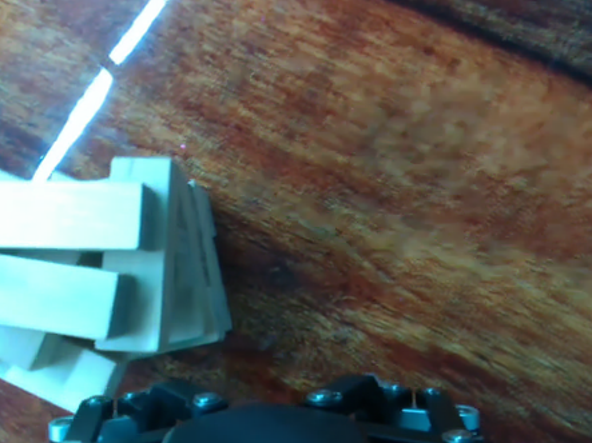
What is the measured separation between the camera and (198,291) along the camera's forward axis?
262 millimetres

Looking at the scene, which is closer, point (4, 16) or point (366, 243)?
point (366, 243)

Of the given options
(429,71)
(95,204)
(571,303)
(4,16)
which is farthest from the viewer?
(4,16)

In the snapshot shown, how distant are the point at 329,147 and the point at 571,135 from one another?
0.397 feet

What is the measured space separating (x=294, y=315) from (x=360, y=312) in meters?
0.034

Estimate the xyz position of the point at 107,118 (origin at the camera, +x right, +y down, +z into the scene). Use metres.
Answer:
(-0.106, -0.058, 0.337)

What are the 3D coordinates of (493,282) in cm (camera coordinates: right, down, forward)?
(9.8, 3.0, 30.5)

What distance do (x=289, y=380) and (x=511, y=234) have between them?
13.4cm

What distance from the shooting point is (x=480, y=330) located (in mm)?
303

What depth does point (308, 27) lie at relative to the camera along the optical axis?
0.331 meters

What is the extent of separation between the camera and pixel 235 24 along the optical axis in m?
0.335

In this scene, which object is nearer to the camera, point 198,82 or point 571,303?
point 571,303

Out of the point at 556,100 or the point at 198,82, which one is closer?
the point at 556,100

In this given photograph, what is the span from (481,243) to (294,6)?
6.40 inches

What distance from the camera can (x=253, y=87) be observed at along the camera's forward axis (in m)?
0.330

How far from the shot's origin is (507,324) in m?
0.302

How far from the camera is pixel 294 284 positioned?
0.315 metres

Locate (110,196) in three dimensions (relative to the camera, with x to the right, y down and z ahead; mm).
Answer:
(-69, -9, 221)

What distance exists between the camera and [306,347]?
12.23 inches

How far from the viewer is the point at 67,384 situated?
245mm

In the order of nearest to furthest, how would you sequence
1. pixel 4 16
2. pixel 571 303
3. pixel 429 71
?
pixel 571 303, pixel 429 71, pixel 4 16

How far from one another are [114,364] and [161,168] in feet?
0.270
